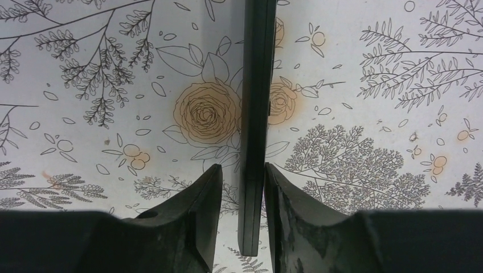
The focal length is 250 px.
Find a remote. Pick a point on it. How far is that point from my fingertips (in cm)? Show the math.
Where the fingertips would meet: at (242, 169), depth ~ 14.9 cm
Remote: at (256, 86), depth ~ 11.5 cm
Ahead = object depth - fingertip depth = 11.5 - 14.9 = -3.4 cm
Right of the fingertips ~ 0.7 cm
Down from the fingertips ~ -4.3 cm
Straight-line distance = sqrt(ahead**2 + right**2 + down**2) = sqrt((-3.4)**2 + 0.7**2 + (-4.3)**2) = 5.5 cm
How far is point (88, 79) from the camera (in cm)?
13.1
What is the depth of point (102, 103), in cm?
13.6
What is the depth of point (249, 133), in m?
0.124
